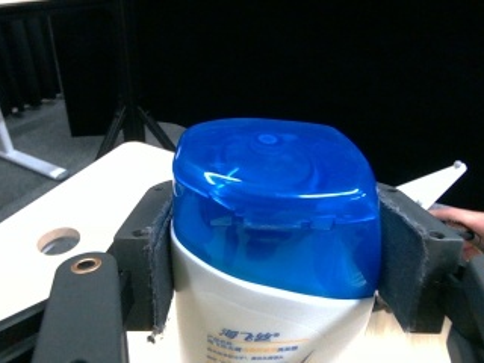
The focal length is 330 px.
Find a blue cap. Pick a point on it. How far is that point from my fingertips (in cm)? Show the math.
Where the fingertips would meet: pixel (270, 203), depth ≈ 11.4 cm
Blue cap: pixel (276, 212), depth ≈ 7.0 cm
Forward = object depth - fingertip depth = 7.0 - 11.4 = -4.4 cm
Right of the fingertips ≈ -0.2 cm
Down from the fingertips ≈ -0.1 cm
Total distance = √(forward² + right² + down²) = √((-4.4)² + (-0.2)² + (-0.1)²) = 4.4 cm
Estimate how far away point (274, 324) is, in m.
0.08
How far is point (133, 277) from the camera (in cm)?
7.3
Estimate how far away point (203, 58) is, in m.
1.29
